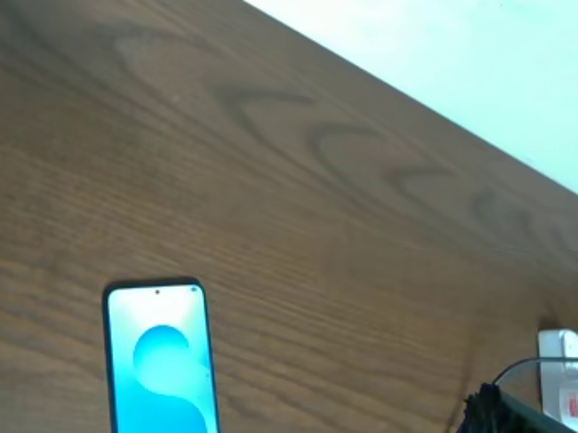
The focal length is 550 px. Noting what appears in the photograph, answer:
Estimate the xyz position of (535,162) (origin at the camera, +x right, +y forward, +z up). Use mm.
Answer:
(307, 744, 68)

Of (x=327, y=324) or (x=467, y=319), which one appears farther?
(x=467, y=319)

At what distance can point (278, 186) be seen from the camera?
0.473 m

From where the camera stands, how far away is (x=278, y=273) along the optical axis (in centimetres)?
45.0

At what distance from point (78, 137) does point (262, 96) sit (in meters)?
0.177

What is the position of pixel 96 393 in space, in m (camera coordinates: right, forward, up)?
(-0.123, 0.333, -0.113)

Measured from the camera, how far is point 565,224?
0.774 metres

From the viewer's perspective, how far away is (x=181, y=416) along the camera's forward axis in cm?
35.8

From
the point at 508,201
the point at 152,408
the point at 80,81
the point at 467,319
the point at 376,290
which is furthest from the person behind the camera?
the point at 508,201

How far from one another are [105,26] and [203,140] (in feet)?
0.373

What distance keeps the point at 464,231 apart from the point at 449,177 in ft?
0.201

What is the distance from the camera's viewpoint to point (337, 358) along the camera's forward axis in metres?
0.469

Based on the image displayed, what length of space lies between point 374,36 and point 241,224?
0.238 meters

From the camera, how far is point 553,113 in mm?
645

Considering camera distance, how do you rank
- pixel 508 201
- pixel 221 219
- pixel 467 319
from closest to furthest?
pixel 221 219, pixel 467 319, pixel 508 201

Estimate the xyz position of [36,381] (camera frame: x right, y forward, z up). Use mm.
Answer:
(-153, 311, -100)

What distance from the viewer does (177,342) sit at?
1.208 ft

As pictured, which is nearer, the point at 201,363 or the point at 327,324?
the point at 201,363

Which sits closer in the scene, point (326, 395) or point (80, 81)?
point (80, 81)

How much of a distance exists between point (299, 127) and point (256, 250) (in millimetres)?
129

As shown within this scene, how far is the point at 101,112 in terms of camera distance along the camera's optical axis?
0.381 m

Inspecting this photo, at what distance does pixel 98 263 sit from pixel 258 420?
167 mm

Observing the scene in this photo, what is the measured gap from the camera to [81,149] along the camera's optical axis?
0.365 meters
